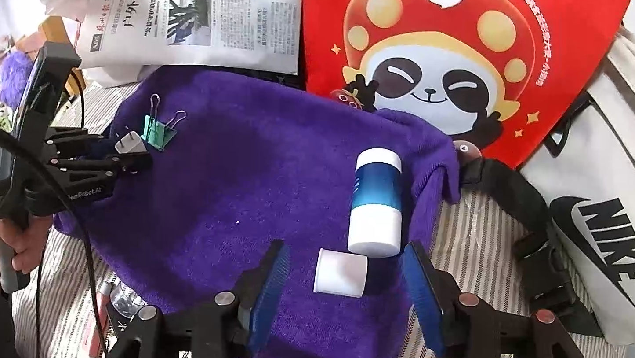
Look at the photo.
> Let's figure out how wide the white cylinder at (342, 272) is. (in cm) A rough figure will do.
3 centimetres.
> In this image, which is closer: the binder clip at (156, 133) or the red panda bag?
The red panda bag.
